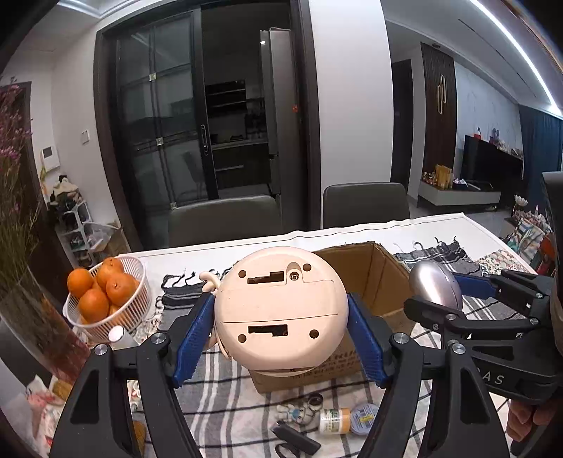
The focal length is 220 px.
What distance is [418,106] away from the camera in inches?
77.85

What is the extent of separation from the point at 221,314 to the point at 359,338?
67mm

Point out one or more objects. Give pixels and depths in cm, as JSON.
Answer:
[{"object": "cream round plastic toy", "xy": [280, 312], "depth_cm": 9.6}]

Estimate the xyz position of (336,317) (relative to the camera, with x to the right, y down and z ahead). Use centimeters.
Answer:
(2.7, 3.6, 9.3)

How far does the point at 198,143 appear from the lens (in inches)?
51.13

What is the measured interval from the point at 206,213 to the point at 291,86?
1.241 metres

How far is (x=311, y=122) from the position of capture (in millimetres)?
1229

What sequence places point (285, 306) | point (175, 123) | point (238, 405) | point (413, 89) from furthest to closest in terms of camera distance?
1. point (413, 89)
2. point (175, 123)
3. point (238, 405)
4. point (285, 306)

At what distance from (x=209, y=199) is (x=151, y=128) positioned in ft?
2.292

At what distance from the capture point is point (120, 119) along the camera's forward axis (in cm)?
107.7

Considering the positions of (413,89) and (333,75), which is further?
(413,89)

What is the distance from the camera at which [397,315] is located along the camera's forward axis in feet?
0.678

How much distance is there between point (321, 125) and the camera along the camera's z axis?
1.247 meters

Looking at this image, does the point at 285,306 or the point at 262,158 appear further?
the point at 262,158

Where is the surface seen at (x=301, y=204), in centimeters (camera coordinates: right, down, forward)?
(18.1, -28.5, 176.5)

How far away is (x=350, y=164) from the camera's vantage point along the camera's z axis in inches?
55.32

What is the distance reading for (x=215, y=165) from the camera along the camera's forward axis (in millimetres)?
3084

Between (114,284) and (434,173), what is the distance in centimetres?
311.1
